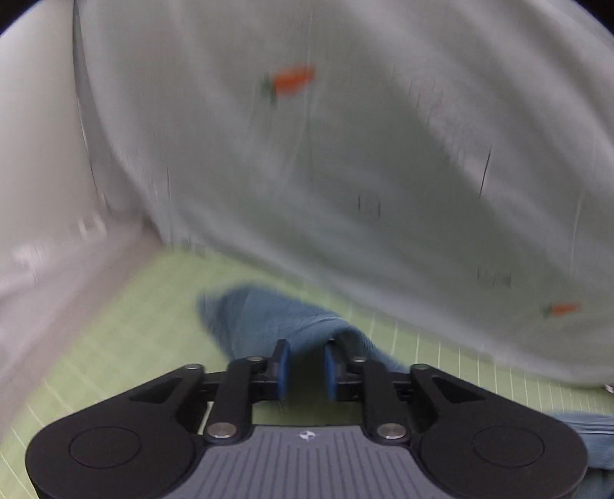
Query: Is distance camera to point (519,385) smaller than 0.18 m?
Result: No.
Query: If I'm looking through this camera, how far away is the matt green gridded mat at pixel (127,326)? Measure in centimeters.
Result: 31.4
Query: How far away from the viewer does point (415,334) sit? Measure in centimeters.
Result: 39.5
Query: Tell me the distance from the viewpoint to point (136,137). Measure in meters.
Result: 0.384
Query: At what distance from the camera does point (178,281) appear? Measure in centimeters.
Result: 39.3
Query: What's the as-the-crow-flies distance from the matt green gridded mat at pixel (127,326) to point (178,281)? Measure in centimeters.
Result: 10.7
